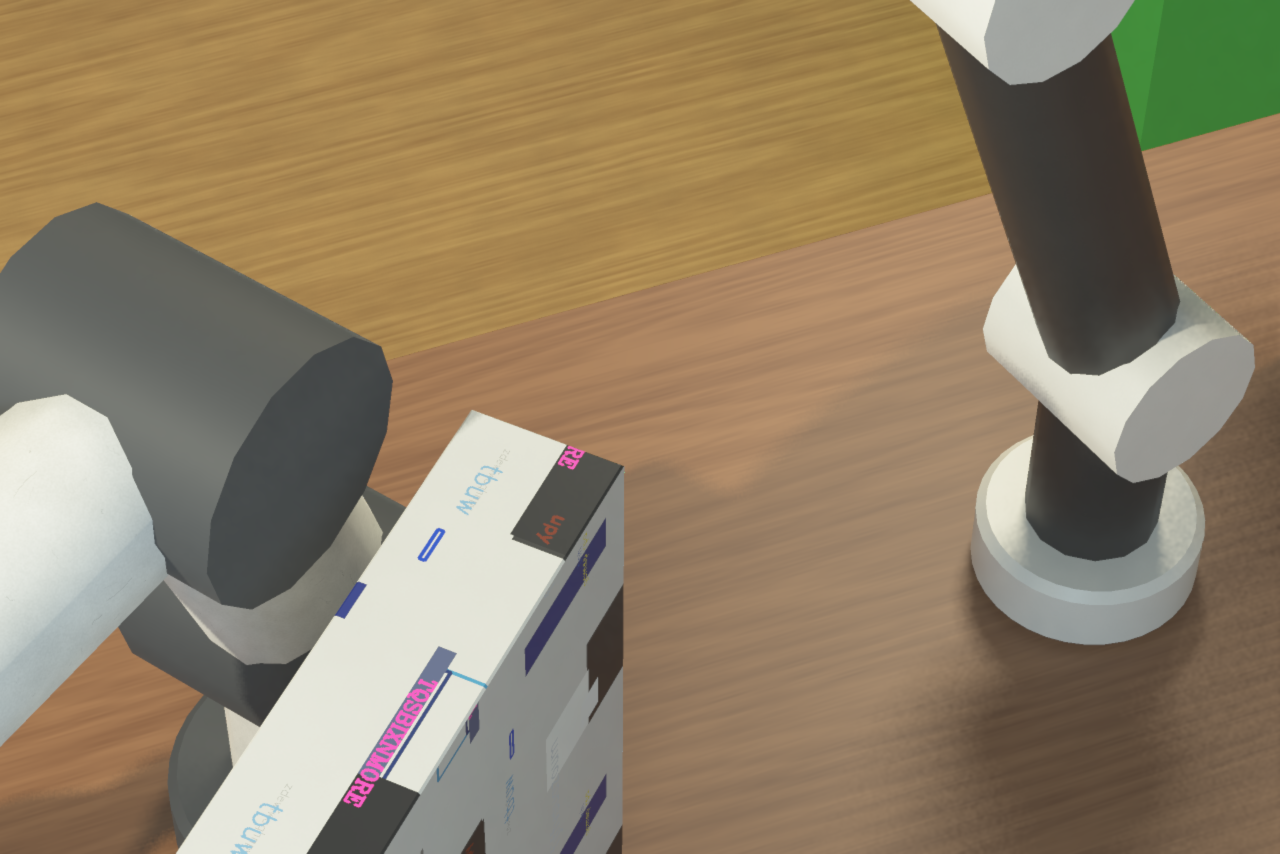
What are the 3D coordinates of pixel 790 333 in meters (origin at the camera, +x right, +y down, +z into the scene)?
(0.068, -0.042, 1.565)

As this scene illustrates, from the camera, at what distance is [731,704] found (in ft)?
4.70

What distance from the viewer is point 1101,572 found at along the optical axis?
56.43 inches

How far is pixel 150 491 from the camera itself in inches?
42.62

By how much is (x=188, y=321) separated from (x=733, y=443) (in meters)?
0.47

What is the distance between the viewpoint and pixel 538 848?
3.890ft

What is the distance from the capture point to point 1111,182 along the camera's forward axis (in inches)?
48.52

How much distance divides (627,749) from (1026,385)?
220mm

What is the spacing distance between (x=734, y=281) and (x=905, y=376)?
0.310 ft

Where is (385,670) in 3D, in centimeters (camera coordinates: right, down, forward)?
(-7.8, 7.5, 107.0)

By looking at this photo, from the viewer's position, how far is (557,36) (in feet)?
8.58

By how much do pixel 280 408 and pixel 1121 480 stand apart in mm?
443

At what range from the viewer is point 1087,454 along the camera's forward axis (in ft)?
4.55

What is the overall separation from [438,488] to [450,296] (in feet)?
4.37

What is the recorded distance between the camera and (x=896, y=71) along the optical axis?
2593 millimetres

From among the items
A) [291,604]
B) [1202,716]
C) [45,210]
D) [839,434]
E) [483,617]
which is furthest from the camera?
[45,210]

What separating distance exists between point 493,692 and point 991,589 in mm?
429

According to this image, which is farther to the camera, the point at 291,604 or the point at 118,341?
the point at 291,604

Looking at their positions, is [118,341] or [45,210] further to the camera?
[45,210]

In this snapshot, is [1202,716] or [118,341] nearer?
[118,341]

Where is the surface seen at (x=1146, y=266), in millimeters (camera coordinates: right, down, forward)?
(189, -60, 1291)

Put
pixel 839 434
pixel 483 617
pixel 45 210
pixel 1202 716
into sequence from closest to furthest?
pixel 483 617 < pixel 1202 716 < pixel 839 434 < pixel 45 210

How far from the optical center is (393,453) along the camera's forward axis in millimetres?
1518
